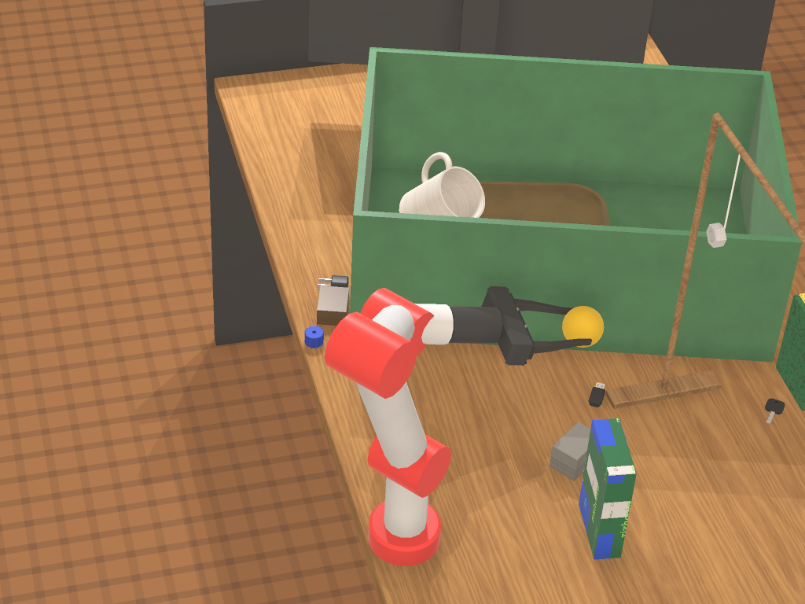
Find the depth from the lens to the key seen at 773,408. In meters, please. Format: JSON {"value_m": 2.54}
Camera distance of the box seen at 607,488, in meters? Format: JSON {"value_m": 2.24}
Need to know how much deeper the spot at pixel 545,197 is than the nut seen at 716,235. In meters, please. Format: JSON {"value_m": 0.59}
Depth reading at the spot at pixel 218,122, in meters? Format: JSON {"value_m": 3.13}
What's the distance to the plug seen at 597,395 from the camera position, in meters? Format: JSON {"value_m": 2.53}
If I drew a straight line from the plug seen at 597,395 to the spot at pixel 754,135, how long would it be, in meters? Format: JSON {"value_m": 0.54}
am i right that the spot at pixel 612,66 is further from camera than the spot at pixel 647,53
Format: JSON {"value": false}
